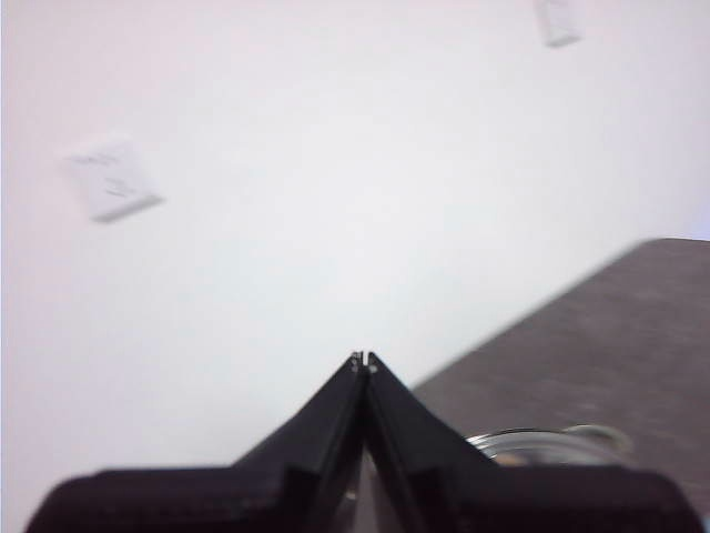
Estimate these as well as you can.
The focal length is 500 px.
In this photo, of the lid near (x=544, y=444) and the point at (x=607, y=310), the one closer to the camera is the lid near (x=544, y=444).
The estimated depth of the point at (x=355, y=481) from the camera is 0.116 m.
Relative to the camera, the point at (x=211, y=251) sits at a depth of 0.751 m.
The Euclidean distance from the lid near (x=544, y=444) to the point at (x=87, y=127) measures 0.661 m.
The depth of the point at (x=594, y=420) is 0.685 m.
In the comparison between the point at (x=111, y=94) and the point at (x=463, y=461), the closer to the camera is the point at (x=463, y=461).
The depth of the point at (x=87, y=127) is 0.652 m.
